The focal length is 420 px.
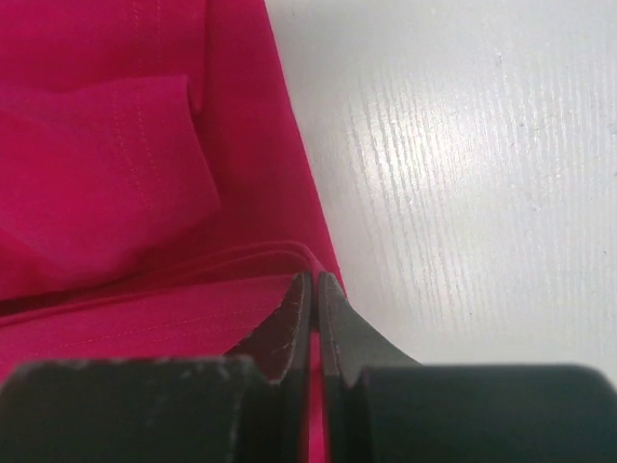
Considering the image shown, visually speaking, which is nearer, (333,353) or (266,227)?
(333,353)

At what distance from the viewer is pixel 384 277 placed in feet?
0.591

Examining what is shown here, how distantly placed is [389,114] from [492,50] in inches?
1.80

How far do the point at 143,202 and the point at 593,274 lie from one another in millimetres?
193

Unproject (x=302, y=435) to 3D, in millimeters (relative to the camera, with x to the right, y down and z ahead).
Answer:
(-1, 29, 61)

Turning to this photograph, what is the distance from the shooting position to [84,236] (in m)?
0.178

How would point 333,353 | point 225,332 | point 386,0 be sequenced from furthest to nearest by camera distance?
1. point 225,332
2. point 386,0
3. point 333,353

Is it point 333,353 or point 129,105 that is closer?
point 333,353

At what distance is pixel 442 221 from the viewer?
0.175 m

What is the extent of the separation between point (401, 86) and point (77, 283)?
0.159 metres

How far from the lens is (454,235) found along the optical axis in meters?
0.176

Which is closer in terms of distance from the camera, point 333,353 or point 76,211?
point 333,353

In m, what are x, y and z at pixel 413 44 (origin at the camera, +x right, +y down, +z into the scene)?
(0.040, -0.072, 0.160)

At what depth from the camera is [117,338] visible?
185 millimetres

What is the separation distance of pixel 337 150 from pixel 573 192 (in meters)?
0.100

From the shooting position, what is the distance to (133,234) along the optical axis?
17.7cm

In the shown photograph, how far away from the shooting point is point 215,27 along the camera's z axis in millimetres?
164

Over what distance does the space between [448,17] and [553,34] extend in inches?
1.62

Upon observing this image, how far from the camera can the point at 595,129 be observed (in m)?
0.166

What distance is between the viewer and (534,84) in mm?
162

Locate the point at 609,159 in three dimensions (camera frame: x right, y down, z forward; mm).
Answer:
(124, -30, 168)

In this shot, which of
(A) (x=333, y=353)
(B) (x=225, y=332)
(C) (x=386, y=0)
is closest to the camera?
(A) (x=333, y=353)

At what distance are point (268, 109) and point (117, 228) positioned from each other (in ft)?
0.259
